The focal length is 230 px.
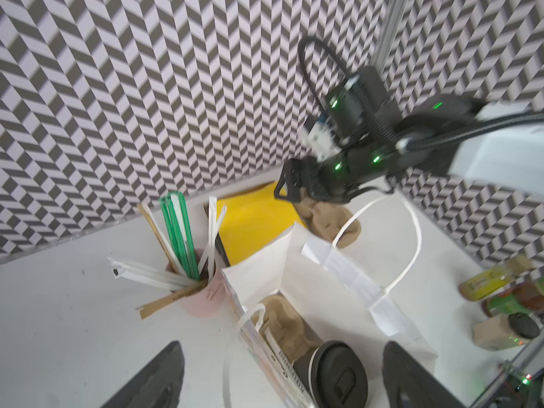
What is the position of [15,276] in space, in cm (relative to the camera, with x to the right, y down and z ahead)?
(-56.9, 15.2, 51.0)

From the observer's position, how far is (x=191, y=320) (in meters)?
0.46

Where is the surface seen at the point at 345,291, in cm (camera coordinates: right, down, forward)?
(10.1, 11.2, 29.8)

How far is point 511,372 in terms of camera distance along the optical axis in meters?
0.41

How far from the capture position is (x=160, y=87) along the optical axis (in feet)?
1.62

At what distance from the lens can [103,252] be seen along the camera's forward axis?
54.9 centimetres

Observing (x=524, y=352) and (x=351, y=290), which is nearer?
(x=351, y=290)

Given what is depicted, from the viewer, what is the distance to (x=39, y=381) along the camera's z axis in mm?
391

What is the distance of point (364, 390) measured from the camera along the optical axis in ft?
0.20

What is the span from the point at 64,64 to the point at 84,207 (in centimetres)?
30.1

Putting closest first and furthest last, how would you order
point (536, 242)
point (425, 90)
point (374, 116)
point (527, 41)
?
point (374, 116) → point (527, 41) → point (536, 242) → point (425, 90)

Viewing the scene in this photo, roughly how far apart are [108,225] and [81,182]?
0.12 m

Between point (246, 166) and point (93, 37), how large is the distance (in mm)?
419

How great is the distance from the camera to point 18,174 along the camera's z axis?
1.542ft

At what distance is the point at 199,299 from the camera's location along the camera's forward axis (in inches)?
16.16

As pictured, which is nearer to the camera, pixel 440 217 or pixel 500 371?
pixel 500 371

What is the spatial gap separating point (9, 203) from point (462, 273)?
3.434 feet
